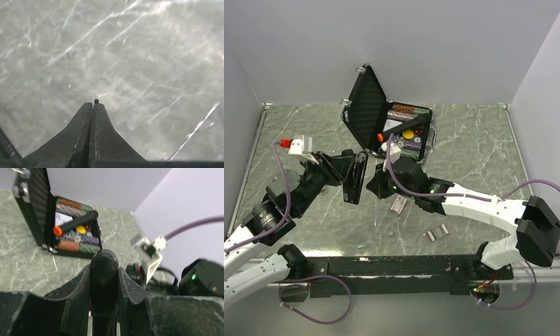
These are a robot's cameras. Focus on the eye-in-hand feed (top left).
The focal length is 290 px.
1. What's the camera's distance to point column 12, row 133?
About 15.6 inches.
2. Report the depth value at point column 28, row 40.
About 16.0 inches.
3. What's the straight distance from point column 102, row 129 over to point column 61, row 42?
About 11.4 inches.
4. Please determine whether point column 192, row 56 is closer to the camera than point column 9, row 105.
Yes.
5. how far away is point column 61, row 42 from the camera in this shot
About 14.9 inches.
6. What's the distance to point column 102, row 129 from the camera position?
About 4.1 inches.
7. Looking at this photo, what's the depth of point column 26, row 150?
About 15.0 inches.
